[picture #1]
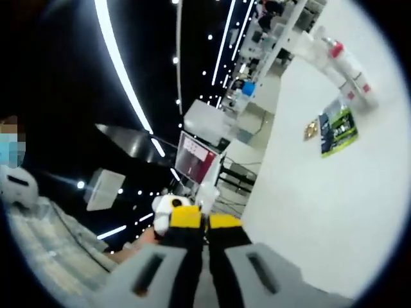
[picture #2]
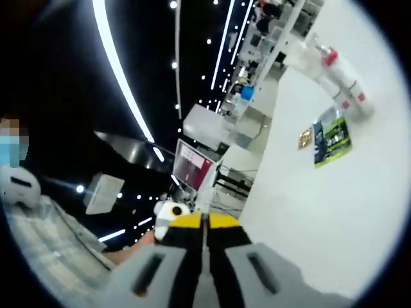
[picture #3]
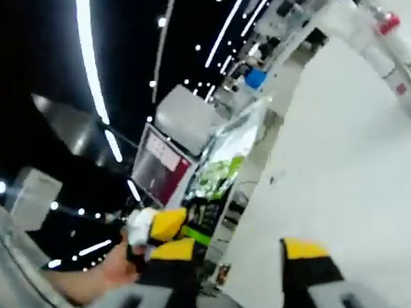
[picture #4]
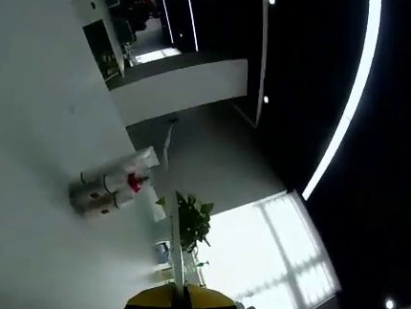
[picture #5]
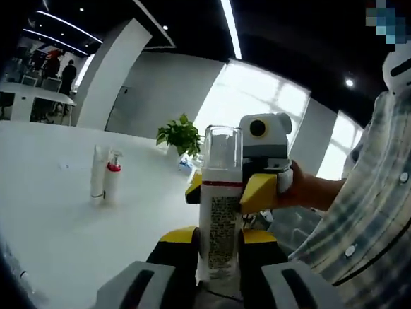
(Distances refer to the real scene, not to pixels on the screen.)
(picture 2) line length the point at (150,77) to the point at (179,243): 10.5 feet
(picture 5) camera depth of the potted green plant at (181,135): 3.7 feet
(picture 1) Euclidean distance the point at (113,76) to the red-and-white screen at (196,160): 7.0 feet
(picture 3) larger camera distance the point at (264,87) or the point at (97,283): The point at (264,87)
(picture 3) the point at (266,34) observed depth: 15.5 feet
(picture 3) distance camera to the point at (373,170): 0.6 feet
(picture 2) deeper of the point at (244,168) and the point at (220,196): The point at (244,168)
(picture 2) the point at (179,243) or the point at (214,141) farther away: The point at (214,141)
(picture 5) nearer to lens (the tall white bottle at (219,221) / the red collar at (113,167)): The tall white bottle
